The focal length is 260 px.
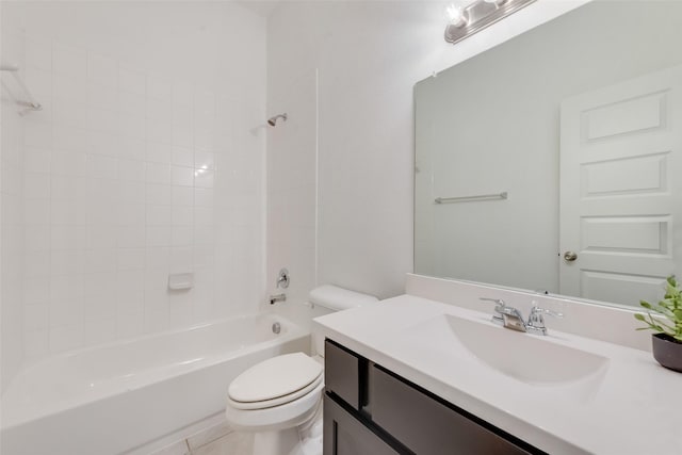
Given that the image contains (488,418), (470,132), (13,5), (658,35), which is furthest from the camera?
(13,5)

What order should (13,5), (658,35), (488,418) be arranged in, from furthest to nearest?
1. (13,5)
2. (658,35)
3. (488,418)

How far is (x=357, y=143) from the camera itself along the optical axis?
1.48 m

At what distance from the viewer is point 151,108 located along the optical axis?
1.78 metres

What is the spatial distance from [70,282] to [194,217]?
0.75 m

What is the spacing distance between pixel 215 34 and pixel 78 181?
1413 millimetres

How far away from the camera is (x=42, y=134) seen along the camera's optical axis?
4.75ft

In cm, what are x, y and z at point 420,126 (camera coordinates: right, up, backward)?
(36, 45, -119)

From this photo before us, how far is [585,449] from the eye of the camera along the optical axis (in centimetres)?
34

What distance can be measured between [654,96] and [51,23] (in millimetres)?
2660

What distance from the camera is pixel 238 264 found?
7.07ft

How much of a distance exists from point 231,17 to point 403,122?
1.82m

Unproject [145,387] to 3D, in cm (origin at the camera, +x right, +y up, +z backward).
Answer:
(-89, -73, -120)

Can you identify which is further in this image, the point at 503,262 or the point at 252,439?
the point at 252,439

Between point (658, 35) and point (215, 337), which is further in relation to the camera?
point (215, 337)

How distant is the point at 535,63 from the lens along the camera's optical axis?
0.87 metres

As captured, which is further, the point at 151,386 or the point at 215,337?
the point at 215,337

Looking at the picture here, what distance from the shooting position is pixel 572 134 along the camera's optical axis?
0.79 meters

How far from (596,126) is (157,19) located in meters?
2.48

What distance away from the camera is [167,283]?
184 cm

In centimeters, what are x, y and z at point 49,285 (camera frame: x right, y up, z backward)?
(-161, -32, -147)

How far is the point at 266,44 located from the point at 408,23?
155 centimetres

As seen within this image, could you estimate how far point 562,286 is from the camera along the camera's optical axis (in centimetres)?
81
